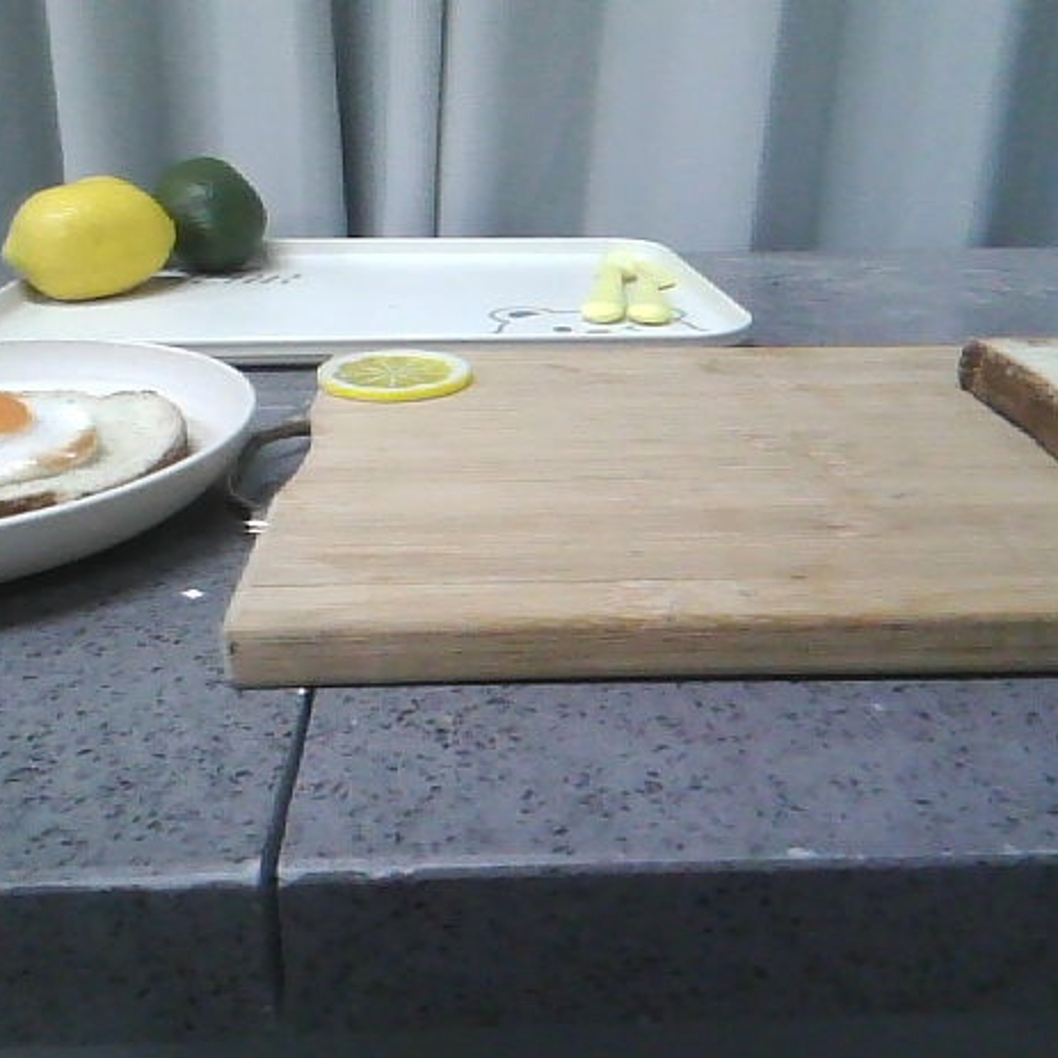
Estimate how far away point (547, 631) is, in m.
0.256
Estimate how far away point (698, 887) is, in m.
0.210
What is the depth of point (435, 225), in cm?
78.3
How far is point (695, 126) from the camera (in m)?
0.798
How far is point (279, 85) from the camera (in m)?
0.740
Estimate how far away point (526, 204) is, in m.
0.818
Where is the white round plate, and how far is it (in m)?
(215, 407), 0.394 m
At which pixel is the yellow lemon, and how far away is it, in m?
(81, 238), 0.589 m
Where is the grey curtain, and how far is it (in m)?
(755, 126), 0.785 m
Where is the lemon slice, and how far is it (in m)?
(444, 375), 0.412 m
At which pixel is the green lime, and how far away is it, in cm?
(220, 220), 65.6 cm
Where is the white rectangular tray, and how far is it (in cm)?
(586, 307), 57.0 cm
